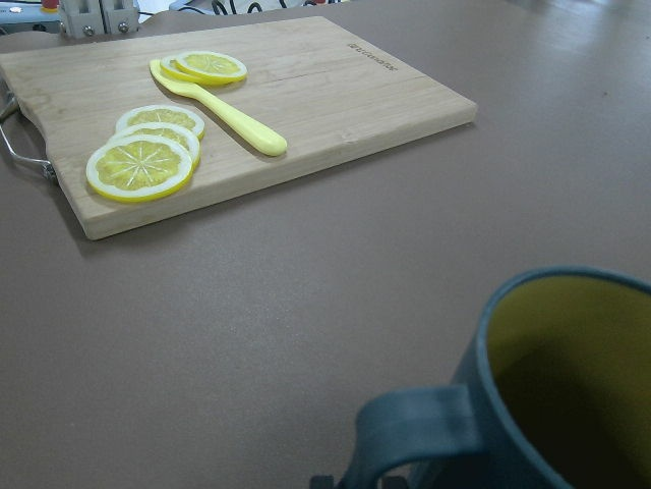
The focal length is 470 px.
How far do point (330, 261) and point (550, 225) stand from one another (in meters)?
0.16

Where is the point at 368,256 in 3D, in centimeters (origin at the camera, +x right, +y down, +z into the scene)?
(2.5, 0.5, 27.9)

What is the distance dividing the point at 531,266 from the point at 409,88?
209 millimetres

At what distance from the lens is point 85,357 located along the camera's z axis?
210 millimetres

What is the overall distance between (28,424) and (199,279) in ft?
0.32

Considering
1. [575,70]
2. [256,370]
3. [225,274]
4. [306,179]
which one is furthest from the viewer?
[575,70]

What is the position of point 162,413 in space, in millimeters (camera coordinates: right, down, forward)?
(-68, 68, 196)

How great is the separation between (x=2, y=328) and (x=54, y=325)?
2.2 cm

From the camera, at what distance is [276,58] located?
0.44m

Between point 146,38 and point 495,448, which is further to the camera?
point 146,38

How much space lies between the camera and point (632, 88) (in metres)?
0.53

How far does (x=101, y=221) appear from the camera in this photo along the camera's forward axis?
255 mm

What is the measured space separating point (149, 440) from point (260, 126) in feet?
0.70

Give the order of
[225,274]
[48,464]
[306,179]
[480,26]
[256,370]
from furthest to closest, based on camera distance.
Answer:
[480,26] > [306,179] > [225,274] > [256,370] > [48,464]

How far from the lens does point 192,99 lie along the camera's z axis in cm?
35.9

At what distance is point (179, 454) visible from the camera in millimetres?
184

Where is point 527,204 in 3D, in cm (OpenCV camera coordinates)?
(14.3, -3.1, 33.6)

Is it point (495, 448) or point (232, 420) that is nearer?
point (495, 448)

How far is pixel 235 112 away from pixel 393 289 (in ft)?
0.57

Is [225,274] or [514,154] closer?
[225,274]

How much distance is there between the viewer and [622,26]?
0.72 meters

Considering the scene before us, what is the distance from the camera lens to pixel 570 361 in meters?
0.16

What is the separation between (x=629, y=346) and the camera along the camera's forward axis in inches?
5.75
